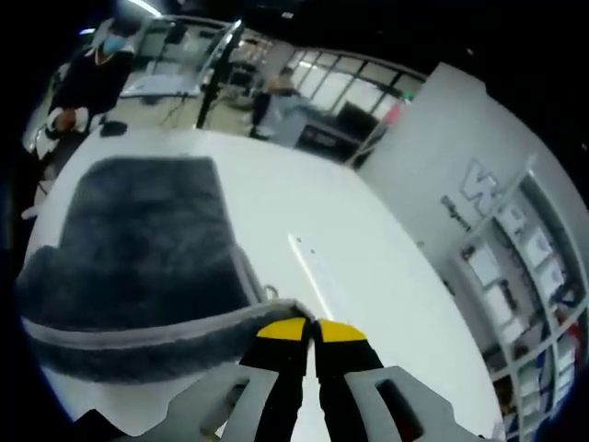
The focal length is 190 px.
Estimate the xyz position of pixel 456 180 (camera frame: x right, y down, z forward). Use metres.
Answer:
(1.772, -0.593, 1.785)

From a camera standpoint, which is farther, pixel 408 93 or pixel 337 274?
pixel 408 93

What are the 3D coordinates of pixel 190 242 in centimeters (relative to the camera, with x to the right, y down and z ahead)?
(-17.6, 2.0, 25.3)

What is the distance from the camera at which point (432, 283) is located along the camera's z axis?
23.37 inches

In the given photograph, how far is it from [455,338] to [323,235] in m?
0.575

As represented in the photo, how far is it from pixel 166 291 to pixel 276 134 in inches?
93.45

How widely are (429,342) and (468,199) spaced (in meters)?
2.147

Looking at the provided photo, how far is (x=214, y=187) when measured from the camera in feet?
1.171

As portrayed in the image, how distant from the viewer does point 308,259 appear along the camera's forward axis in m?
0.375

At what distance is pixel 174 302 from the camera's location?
0.185 metres

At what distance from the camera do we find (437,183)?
1.968 m

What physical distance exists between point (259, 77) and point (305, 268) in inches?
187.89

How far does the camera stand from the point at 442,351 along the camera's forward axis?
36.5cm

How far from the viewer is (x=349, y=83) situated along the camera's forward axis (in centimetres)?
333.4

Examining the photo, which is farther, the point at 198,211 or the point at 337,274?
the point at 337,274

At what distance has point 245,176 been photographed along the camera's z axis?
0.457m

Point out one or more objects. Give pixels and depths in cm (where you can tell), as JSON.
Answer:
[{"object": "grey towel", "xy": [138, 249]}, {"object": "white table", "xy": [340, 267], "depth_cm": 40.4}]

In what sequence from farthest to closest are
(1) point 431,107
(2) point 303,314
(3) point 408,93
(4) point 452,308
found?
(3) point 408,93 → (1) point 431,107 → (4) point 452,308 → (2) point 303,314
